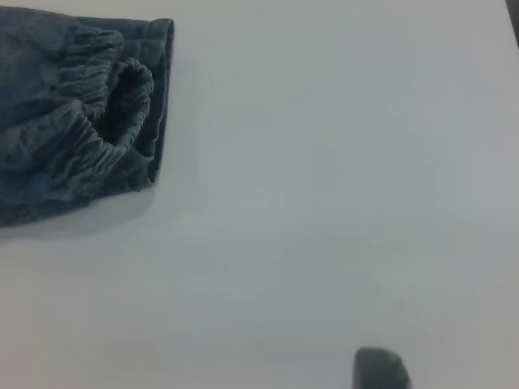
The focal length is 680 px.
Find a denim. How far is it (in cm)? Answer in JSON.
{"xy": [44, 150], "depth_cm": 42.6}
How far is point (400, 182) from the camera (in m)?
0.47
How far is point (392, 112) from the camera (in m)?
0.50
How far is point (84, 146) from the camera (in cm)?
42.3
